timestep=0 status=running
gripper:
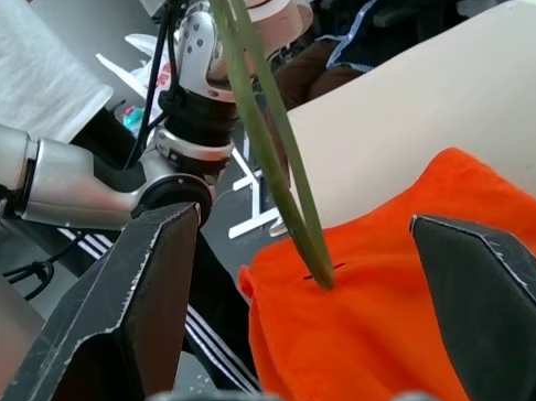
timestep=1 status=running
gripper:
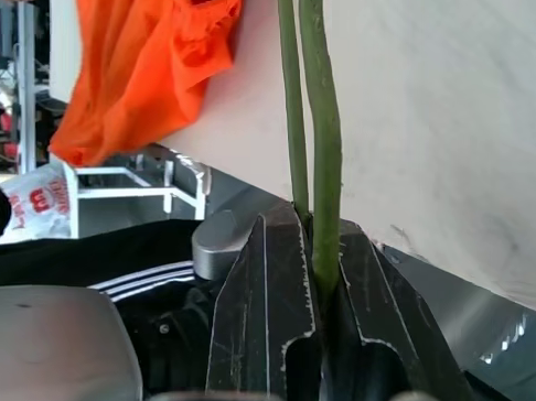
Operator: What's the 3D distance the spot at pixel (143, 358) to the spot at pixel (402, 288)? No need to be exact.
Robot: Approximately 234 mm.
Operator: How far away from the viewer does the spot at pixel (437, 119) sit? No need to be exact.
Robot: Around 131 mm.
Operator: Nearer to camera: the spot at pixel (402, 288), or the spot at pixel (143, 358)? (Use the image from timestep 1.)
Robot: The spot at pixel (402, 288) is the nearer one.
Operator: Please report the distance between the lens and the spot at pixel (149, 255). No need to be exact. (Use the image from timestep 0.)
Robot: Roughly 70 mm.
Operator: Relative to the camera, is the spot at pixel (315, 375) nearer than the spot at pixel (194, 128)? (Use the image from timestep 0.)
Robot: yes
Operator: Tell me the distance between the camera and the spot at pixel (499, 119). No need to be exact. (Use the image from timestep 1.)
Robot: Looks like 115 mm.
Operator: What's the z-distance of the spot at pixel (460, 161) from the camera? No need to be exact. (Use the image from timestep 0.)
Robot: Somewhere near 348 mm.
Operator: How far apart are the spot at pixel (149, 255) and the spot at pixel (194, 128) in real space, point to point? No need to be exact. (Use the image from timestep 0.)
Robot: Around 276 mm.
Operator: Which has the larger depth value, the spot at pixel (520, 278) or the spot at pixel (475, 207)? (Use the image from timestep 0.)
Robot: The farther one is the spot at pixel (475, 207).
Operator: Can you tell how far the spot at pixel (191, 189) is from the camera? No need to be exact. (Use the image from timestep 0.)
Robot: It's 350 mm away.
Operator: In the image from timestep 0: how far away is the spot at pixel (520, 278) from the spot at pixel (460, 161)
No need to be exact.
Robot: 308 mm
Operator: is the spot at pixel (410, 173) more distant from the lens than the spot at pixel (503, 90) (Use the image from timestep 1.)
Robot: yes
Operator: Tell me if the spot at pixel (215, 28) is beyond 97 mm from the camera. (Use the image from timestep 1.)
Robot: yes
